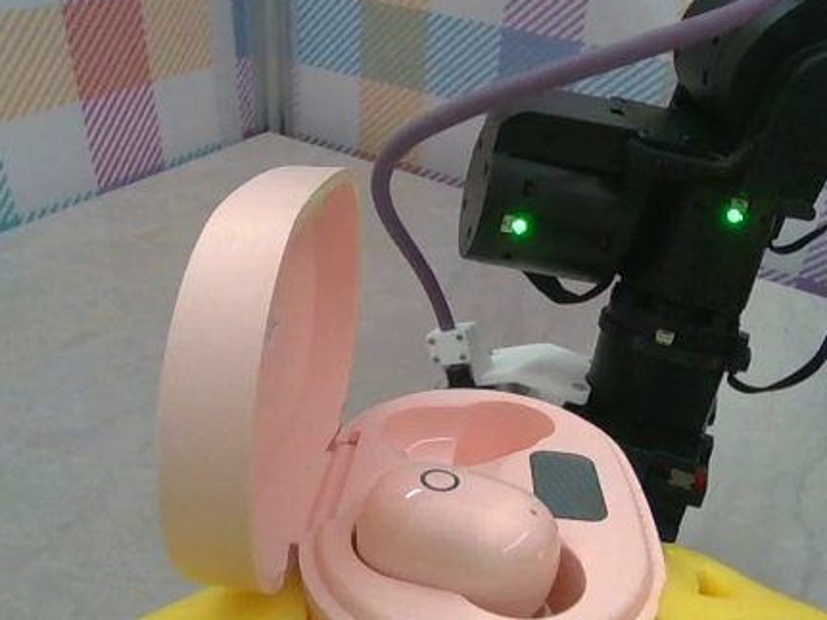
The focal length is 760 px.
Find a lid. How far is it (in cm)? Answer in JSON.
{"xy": [250, 373], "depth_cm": 5.6}
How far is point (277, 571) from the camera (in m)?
0.068
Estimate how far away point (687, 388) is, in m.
0.314
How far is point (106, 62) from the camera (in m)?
0.725
